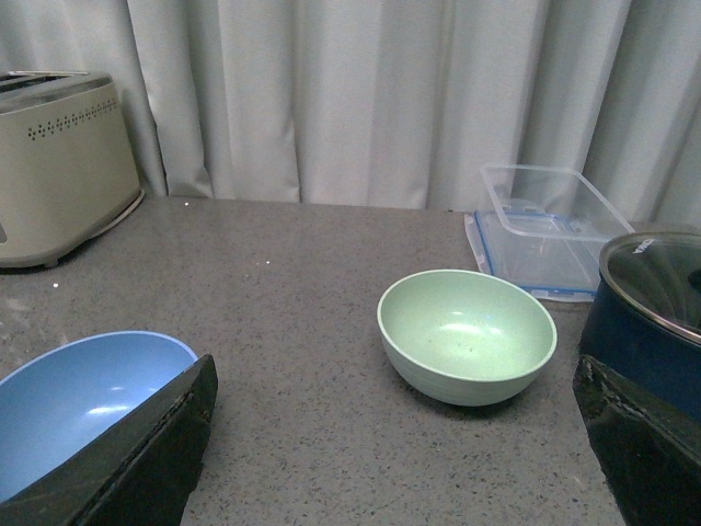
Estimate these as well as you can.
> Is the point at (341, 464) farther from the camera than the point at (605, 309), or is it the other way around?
the point at (605, 309)
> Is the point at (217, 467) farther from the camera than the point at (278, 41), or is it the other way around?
the point at (278, 41)
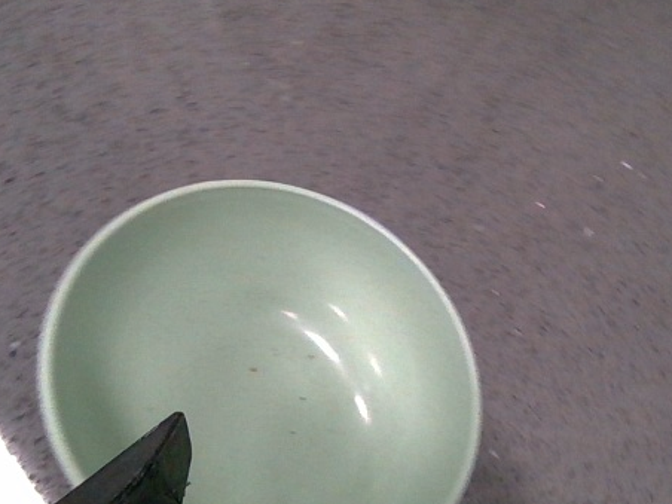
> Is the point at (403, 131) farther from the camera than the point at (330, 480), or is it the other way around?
the point at (403, 131)
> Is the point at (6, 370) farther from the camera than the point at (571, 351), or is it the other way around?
the point at (571, 351)
